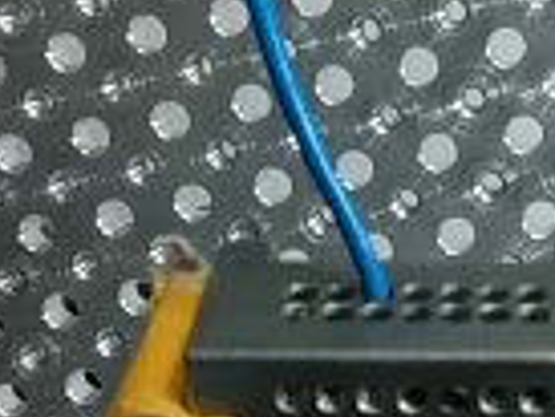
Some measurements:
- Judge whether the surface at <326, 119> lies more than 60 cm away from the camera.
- Nope.
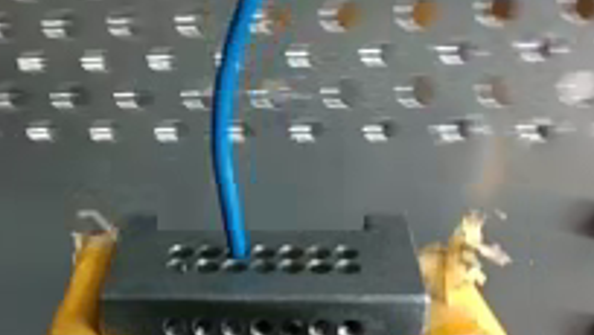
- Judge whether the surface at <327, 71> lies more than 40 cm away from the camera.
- Nope.
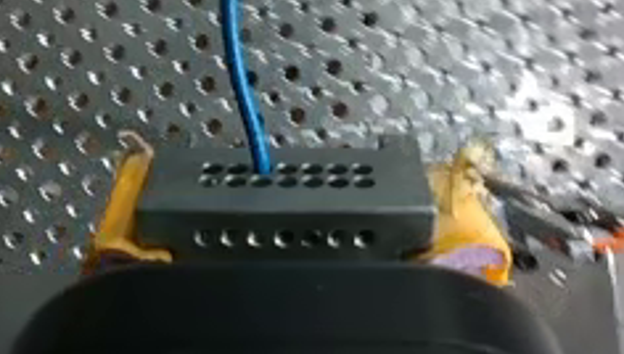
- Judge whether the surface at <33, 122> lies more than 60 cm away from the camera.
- Nope.
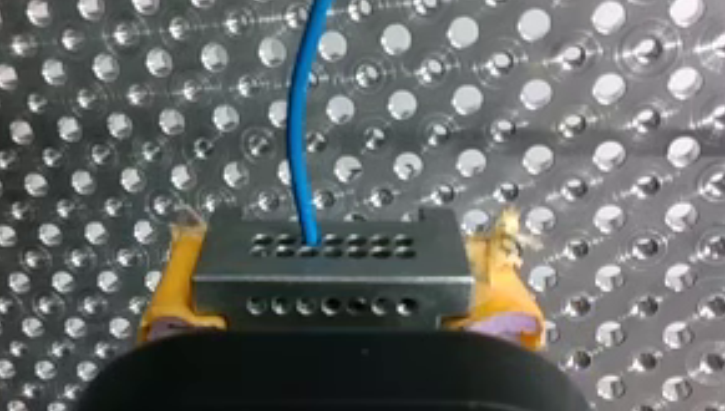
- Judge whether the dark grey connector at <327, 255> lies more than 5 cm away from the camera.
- Yep.
